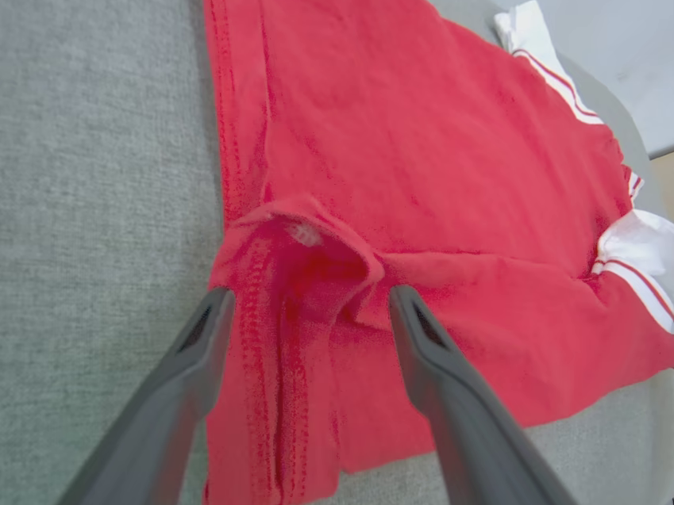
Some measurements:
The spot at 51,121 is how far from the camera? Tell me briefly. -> It's 4.0 in away.
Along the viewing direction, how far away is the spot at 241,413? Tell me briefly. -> Somewhere near 4.5 in.
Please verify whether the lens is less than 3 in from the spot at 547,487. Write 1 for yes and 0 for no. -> 1
